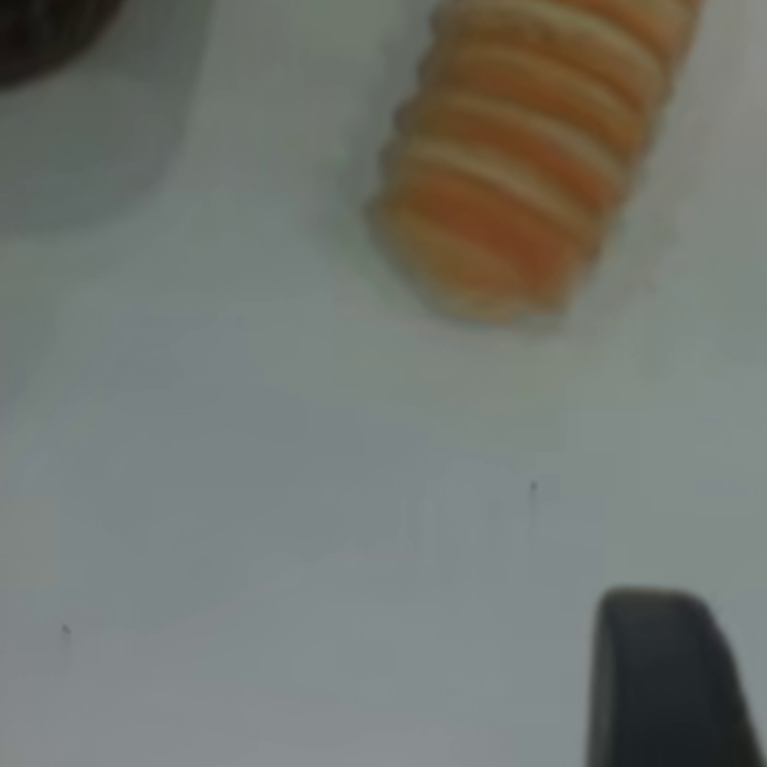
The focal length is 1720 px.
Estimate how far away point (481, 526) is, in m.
0.421
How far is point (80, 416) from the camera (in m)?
0.434
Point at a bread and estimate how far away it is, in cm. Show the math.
Location: (563, 35)
Opposite edges: (439, 17), (663, 106)
Size in pixels = sqrt((663 - 439)^2 + (106 - 17)^2) = 241 px
Physical size ≈ 6.1 cm
Distance = focal length * physical size / size in pixels = 1720 * 6.1 / 241 = 43.5 cm
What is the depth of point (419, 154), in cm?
42.0
